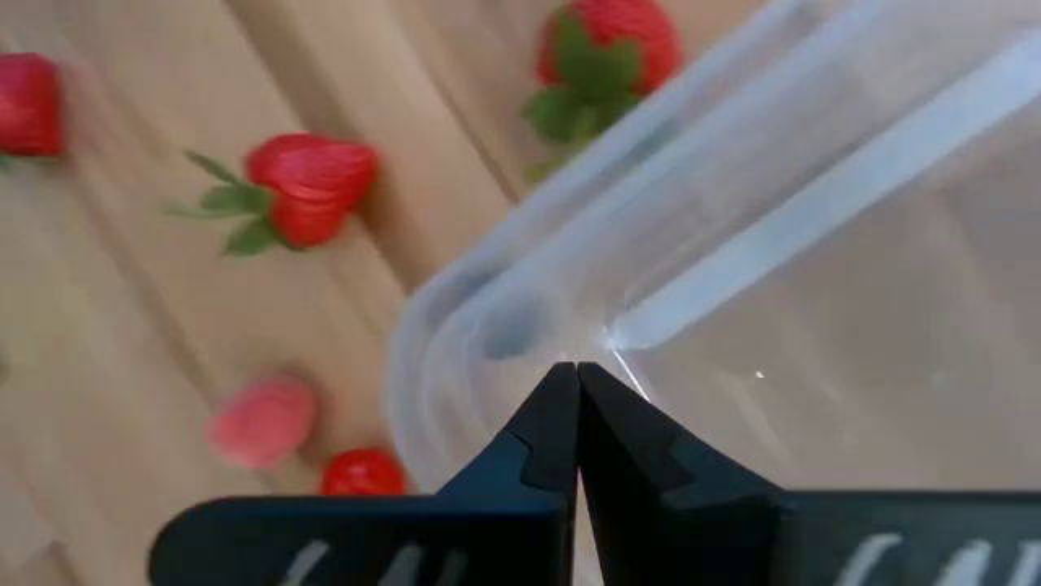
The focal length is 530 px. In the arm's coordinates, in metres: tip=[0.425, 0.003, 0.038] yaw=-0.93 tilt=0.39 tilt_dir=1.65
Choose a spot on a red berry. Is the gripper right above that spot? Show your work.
Red berry: at (30, 96)
Going straight down, the gripper lands at: (611, 345)
Offset right in the picture: about -0.186 m
Offset up in the picture: about 0.072 m
Picture right, in the arm's axes = (cos(yaw), sin(yaw)) = (cos(-0.93), sin(-0.93)) = (0.598, -0.802)
Picture up, in the arm's axes = (-sin(yaw), cos(yaw)) = (0.802, 0.598)
Move = offset right * picture right + offset up * picture up = -0.186 * (0.598, -0.802) + 0.072 * (0.802, 0.598) = (-0.053, 0.192) m
Goal = tip + move = (0.425, 0.003) + (-0.053, 0.192) = (0.372, 0.195) m
Distance to move = sqrt((-0.053)^2 + 0.192^2) = 0.199 m
Lined up (within 0.02 m)? 0.199 >= 0.02, so no
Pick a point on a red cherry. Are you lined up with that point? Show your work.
Red cherry: at (363, 471)
Going straight down, the gripper lands at: (611, 345)
Offset right in the picture: about -0.078 m
Offset up in the picture: about -0.046 m
Picture right, in the arm's axes = (cos(yaw), sin(yaw)) = (cos(-0.93), sin(-0.93)) = (0.598, -0.802)
Picture up, in the arm's axes = (-sin(yaw), cos(yaw)) = (0.802, 0.598)
Move = offset right * picture right + offset up * picture up = -0.078 * (0.598, -0.802) + (-0.046) * (0.802, 0.598) = (-0.084, 0.035) m
Goal = tip + move = (0.425, 0.003) + (-0.084, 0.035) = (0.341, 0.038) m
Distance to move = sqrt((-0.084)^2 + 0.035^2) = 0.091 m
Lined up (within 0.02 m)? 0.091 >= 0.02, so no
